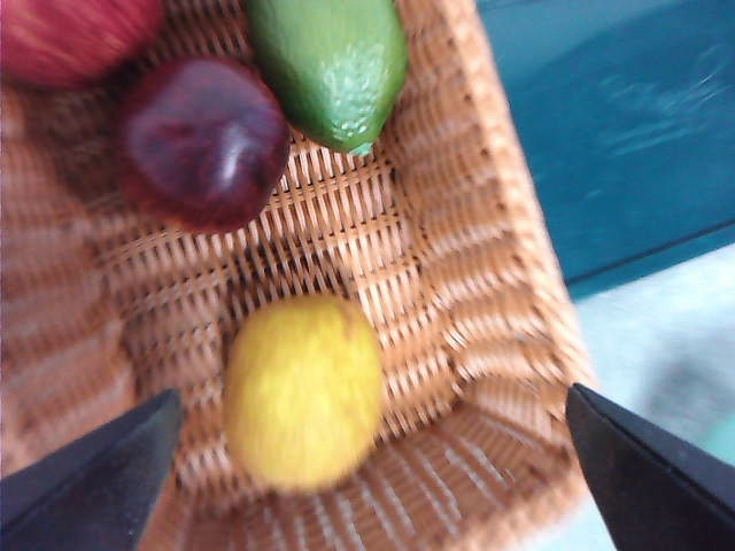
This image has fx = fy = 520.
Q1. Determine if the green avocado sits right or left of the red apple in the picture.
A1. right

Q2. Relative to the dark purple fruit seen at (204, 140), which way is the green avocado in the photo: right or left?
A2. right

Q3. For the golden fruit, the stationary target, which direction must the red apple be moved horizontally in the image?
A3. right

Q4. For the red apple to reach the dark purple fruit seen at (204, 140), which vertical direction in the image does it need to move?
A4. down

